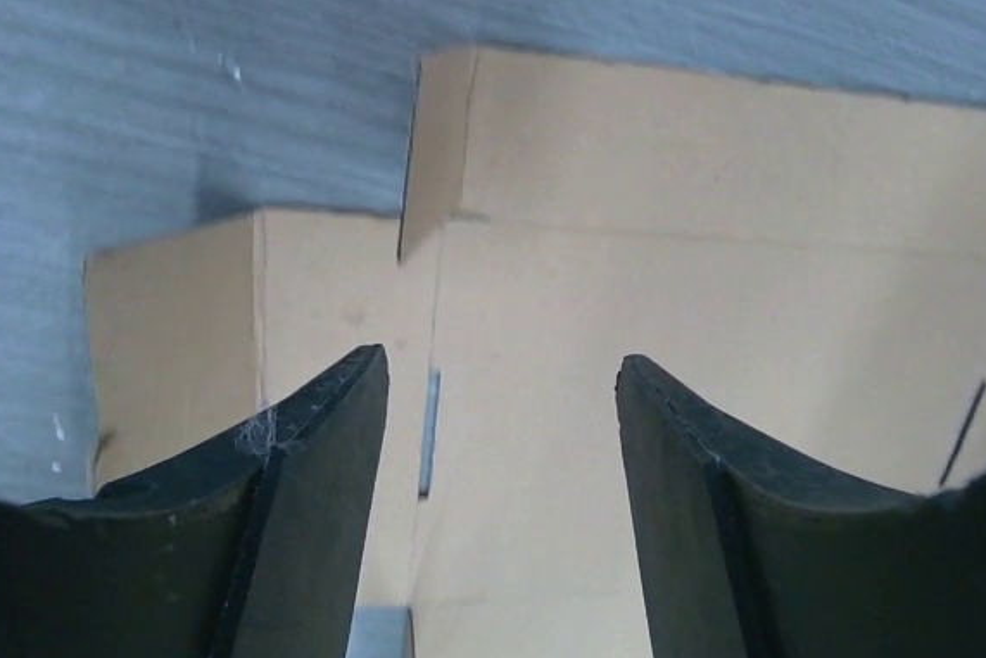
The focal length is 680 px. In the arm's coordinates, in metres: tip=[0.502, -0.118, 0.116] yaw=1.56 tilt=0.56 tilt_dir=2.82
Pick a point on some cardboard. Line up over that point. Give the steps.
Cardboard: pixel (821, 253)
Spot straight below the gripper: (444, 229)
Error right in the image ≈ 0.151 m
Error up in the image ≈ -0.015 m
Image right, in the arm's axes = (cos(yaw), sin(yaw)) = (cos(1.56), sin(1.56)) = (0.011, 1.000)
Image up, in the arm's axes = (-sin(yaw), cos(yaw)) = (-1.000, 0.011)
Move = error right × image right + error up × image up = 0.151 × (0.011, 1.000) + (-0.015) × (-1.000, 0.011) = (0.017, 0.151) m
New position = tip + move = (0.502, -0.118) + (0.017, 0.151) = (0.519, 0.033) m
Distance to move = √(0.017² + 0.151²) = 0.152 m
Lined up already (within 0.02 m)? 0.152 ≥ 0.02, so no
